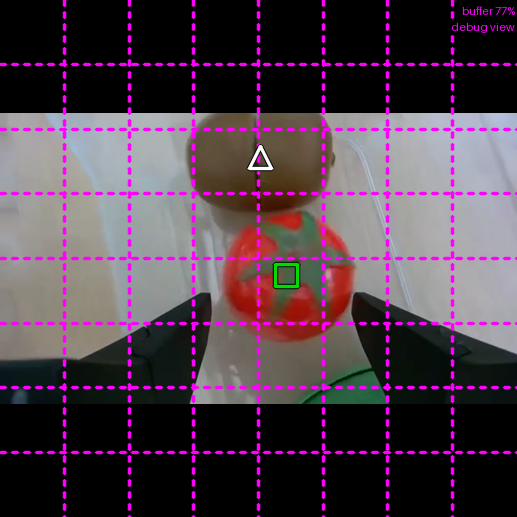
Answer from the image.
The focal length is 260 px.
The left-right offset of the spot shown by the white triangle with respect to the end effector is 1.0 centimetres left.
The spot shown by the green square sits 9.2 centimetres from the camera.
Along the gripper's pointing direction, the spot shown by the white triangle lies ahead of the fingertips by 1.4 centimetres.
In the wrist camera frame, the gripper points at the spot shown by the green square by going up.
